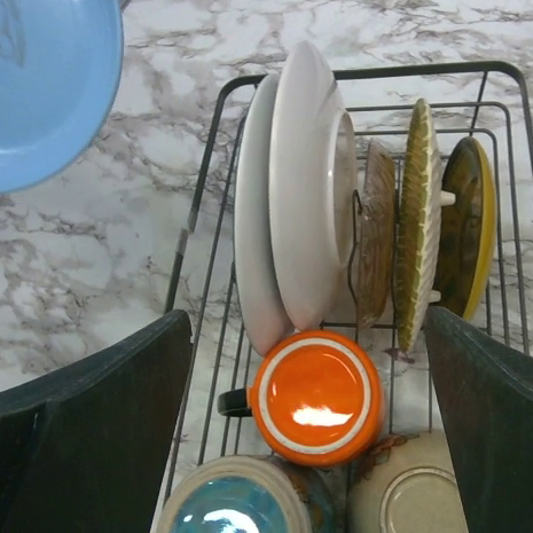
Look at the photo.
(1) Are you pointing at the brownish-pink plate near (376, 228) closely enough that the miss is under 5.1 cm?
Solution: No
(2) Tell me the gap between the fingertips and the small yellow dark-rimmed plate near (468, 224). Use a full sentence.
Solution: Distance from the claw tips to the small yellow dark-rimmed plate near (468, 224) is estimated at 16.7 cm.
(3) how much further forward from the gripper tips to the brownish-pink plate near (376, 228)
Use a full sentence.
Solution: In the pointing direction, the distance still to close between the jaws and the brownish-pink plate near (376, 228) is 12.1 cm.
